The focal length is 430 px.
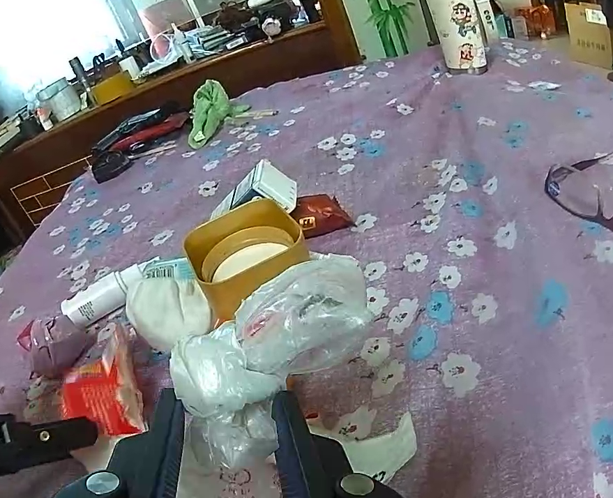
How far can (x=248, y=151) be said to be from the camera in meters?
0.54

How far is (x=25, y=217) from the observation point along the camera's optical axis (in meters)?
1.22

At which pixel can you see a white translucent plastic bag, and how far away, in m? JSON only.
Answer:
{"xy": [274, 339], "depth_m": 0.115}

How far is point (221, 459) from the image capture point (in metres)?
0.12

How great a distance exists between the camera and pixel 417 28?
3.244 ft

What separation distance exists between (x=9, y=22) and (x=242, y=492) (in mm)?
1512

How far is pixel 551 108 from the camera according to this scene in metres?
0.42

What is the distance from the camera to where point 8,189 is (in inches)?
45.13

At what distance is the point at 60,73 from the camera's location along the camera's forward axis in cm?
108.3

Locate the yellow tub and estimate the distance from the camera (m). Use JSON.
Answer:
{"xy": [246, 248], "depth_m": 0.250}

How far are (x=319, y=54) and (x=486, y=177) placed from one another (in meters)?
0.68

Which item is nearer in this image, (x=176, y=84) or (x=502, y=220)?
(x=502, y=220)

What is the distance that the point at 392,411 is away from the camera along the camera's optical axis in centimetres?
20.1

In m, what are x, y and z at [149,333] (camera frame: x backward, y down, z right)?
(-0.244, 0.051, -0.095)

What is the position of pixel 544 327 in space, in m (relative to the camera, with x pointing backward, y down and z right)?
(-0.209, 0.039, 0.134)

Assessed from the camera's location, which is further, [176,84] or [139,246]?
[176,84]

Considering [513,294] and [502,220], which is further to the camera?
[502,220]

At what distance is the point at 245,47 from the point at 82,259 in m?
0.64

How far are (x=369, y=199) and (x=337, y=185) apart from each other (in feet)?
0.15

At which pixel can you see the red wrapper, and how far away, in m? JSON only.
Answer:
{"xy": [103, 395], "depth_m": 0.224}

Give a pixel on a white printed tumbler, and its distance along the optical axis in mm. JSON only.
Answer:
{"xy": [459, 18], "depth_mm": 547}
